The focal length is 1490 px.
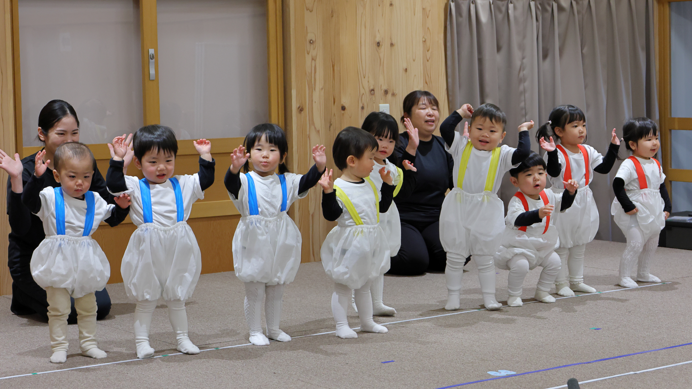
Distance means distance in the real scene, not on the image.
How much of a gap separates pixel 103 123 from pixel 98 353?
134 inches

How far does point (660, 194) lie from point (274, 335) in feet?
9.21

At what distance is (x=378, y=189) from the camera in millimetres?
6836

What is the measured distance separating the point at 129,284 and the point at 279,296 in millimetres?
719

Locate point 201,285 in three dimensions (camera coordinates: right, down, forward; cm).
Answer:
(-82, 52, 845)

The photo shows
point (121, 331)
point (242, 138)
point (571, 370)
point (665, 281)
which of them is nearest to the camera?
point (571, 370)

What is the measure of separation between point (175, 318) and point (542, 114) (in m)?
5.86

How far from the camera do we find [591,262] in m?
9.41

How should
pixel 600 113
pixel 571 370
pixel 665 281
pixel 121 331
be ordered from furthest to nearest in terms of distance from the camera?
pixel 600 113 > pixel 665 281 > pixel 121 331 > pixel 571 370

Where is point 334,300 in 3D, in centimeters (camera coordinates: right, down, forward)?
(-5, 43, 604)

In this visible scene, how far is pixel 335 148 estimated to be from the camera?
6023mm

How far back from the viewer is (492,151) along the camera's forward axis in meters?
6.83

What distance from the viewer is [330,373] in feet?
16.7

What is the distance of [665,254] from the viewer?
980 cm

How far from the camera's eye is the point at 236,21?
948cm

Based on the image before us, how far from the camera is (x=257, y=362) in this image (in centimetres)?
538

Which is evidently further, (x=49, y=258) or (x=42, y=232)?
(x=42, y=232)

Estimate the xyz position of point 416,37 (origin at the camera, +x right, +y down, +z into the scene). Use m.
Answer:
(0.48, -1.08, 10.32)

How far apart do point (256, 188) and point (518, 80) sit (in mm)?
5333

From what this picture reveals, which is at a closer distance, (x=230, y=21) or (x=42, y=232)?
(x=42, y=232)

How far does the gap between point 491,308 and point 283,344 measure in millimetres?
1383

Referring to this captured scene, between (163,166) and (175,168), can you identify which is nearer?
(163,166)

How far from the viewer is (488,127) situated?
22.1 ft
